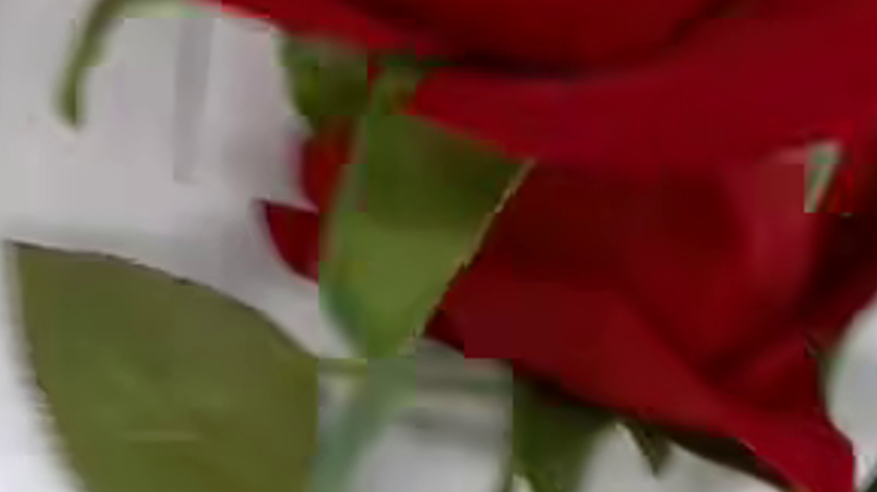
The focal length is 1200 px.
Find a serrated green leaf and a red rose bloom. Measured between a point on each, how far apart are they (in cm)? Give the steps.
Serrated green leaf: pixel (198, 432), depth ≈ 18.3 cm
Red rose bloom: pixel (729, 305), depth ≈ 14.0 cm
Offset across the image ≈ 7.0 cm
Depth offset = 18.3 − 14.0 = 4.3 cm
Straight-line distance = √(offset across the image² + depth offset²) = √(7.0² + 4.3²) = 8.2 cm
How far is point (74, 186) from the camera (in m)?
0.192
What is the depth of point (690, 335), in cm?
14.3
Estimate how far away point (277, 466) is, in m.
0.184
